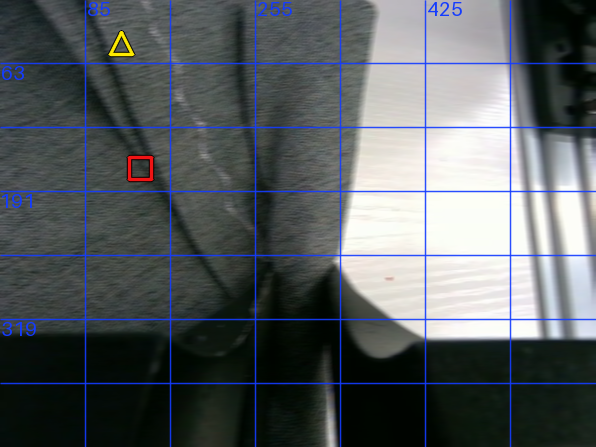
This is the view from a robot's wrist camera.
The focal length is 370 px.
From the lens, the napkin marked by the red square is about 5.7 inches away.
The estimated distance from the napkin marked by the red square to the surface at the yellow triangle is 1.8 inches.
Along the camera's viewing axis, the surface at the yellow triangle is 5.3 inches out.
